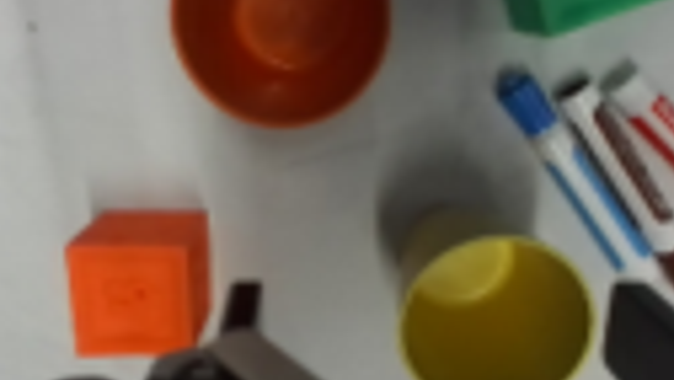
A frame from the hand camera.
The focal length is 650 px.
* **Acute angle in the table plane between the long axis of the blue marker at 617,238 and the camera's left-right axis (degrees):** 53
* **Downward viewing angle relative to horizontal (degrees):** 76
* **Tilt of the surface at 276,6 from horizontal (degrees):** 1
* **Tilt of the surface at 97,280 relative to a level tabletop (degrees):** 4
